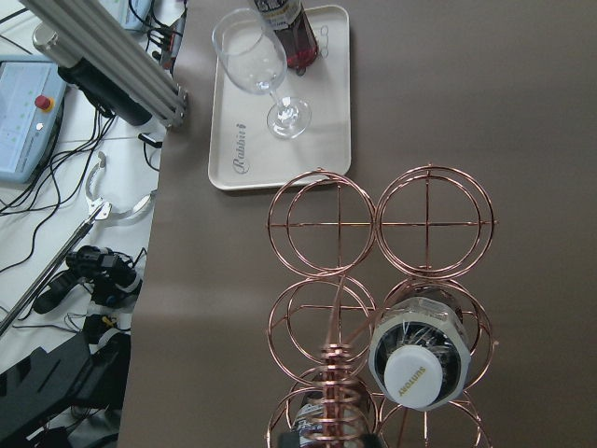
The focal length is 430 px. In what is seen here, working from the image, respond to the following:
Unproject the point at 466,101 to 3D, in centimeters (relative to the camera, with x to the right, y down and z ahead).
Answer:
(23.0, -17.2, 59.5)

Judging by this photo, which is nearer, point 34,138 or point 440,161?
point 440,161

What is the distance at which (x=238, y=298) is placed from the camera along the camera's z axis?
23.91 inches

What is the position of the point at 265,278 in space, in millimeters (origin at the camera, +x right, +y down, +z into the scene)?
(-47, 73, 605)

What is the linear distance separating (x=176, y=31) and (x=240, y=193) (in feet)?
1.322

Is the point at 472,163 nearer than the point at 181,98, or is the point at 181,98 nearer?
the point at 472,163

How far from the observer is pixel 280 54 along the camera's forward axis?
0.523 metres

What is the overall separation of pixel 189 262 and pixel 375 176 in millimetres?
297

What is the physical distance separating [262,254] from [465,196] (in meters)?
0.284

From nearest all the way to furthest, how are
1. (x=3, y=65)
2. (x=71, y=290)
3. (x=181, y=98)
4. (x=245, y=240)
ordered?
(x=245, y=240) < (x=181, y=98) < (x=71, y=290) < (x=3, y=65)

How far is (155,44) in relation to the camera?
86.7 cm

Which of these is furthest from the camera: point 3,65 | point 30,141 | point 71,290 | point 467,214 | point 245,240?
point 3,65

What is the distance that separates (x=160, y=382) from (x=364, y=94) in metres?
0.504

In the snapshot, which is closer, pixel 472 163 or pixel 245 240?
pixel 472 163

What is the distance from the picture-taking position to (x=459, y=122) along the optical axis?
59.0 cm

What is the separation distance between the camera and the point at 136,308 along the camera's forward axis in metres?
0.644

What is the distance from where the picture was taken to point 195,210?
0.664 meters

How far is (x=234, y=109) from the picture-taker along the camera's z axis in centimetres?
69.4

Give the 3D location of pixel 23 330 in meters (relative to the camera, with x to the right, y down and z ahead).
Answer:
(-0.517, 0.196, 0.812)

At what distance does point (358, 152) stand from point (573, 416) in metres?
0.406

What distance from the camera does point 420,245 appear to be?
56.0 centimetres

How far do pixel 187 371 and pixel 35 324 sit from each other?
0.399 metres

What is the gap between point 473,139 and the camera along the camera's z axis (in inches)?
22.77
